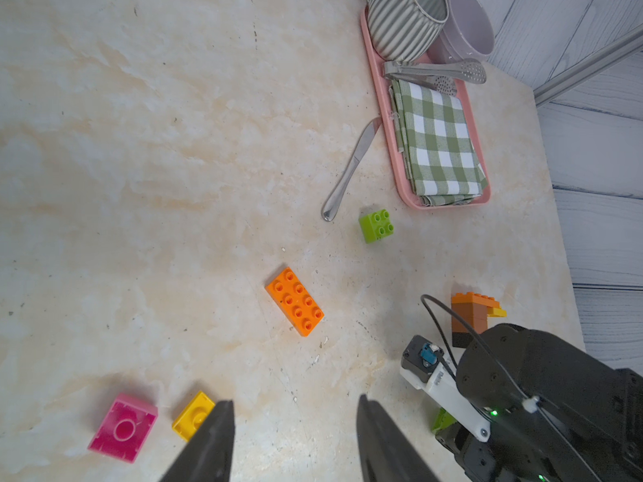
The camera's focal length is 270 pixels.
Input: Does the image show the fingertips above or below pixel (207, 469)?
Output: above
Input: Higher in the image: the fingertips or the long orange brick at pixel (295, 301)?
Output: the long orange brick at pixel (295, 301)
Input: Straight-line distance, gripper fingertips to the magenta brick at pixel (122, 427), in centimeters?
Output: 16.7
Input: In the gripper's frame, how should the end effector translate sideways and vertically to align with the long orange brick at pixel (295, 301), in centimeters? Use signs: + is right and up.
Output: (0.6, -7.8)
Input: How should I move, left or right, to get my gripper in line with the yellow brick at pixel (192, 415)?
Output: left
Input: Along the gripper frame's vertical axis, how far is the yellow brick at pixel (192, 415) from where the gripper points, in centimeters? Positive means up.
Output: -12.1
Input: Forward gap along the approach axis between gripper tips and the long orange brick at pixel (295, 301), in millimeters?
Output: 166
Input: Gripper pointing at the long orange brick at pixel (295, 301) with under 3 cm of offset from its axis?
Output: no
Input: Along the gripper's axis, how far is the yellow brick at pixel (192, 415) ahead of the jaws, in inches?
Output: 3.2
